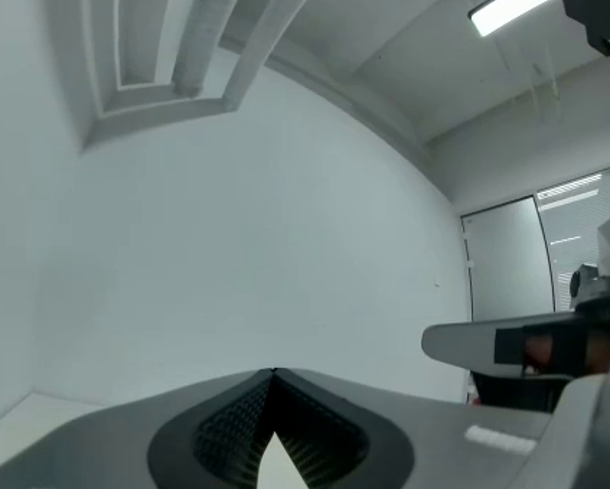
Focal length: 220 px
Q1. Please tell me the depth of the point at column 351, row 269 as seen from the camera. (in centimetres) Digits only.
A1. 107.5

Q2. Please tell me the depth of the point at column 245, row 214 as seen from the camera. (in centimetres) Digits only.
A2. 81.7

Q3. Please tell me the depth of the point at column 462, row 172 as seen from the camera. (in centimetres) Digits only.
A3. 249.2

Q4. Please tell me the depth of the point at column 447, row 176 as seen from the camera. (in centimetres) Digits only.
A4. 264.1

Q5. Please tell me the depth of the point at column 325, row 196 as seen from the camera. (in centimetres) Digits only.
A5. 109.9

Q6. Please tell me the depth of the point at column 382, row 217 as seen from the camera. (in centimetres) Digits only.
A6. 136.8

